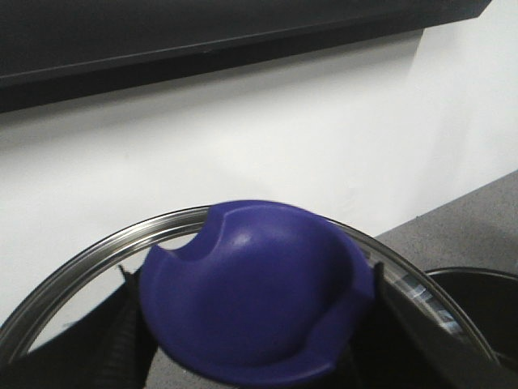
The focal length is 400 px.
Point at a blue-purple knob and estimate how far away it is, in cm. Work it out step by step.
Position in the image: (260, 303)
Opposite edges: (179, 248), (346, 345)
Size in pixels = √((346 − 179)² + (345 − 248)²) = 193 px
True size ≈ 5.1 cm
Distance = focal length × true size / size in pixels = 400 × 5.1 / 193 = 10.6 cm
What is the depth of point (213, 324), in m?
0.10
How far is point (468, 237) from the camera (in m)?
0.57
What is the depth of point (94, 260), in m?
0.18
